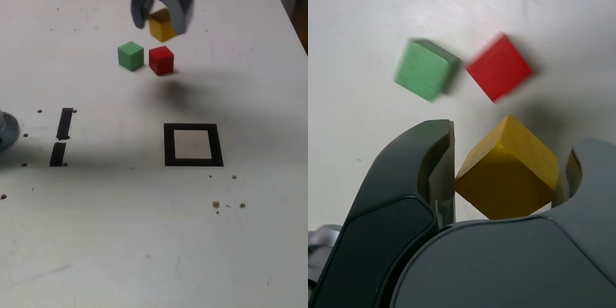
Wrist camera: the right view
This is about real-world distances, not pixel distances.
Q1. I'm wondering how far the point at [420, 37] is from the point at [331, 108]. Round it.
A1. 14 cm

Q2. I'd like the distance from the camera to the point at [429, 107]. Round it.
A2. 27 cm

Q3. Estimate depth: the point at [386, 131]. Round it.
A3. 29 cm

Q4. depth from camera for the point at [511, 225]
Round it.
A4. 6 cm

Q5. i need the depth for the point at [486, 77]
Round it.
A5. 21 cm

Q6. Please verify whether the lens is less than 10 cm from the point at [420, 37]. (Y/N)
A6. N

